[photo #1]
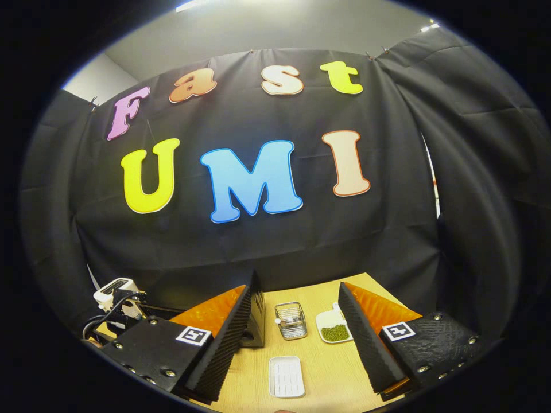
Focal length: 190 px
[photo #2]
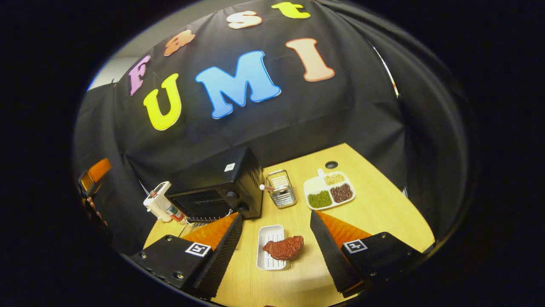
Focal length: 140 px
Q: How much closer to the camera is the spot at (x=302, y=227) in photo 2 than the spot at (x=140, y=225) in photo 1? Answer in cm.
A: 29.3 cm
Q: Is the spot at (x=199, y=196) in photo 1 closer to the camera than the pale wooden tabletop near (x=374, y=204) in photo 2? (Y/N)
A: N
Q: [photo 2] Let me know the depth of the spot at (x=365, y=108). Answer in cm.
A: about 54.3 cm
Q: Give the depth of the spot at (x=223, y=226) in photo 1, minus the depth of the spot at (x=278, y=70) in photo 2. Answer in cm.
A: 15.5 cm
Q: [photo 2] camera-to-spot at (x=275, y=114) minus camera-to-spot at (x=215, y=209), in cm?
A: about 17.6 cm
